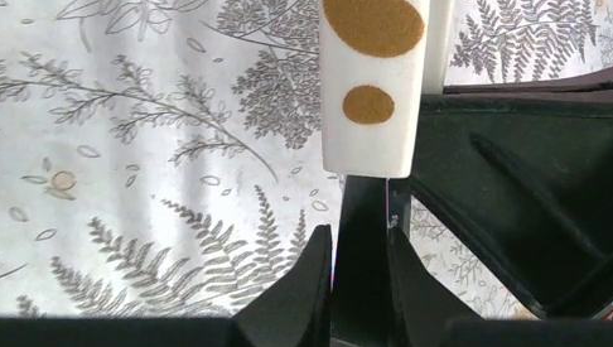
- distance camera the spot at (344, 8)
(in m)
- Looks like 0.112m.
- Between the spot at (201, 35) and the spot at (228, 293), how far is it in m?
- Roughly 0.118m.
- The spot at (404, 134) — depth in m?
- It's 0.119m away.
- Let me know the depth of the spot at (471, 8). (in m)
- The camera is 0.321m from the spot at (471, 8).
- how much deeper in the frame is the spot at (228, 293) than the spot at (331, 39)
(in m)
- It's 0.146m deeper.
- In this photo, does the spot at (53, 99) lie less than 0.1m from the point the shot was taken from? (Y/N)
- N
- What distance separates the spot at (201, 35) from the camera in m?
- Depth: 0.242m.
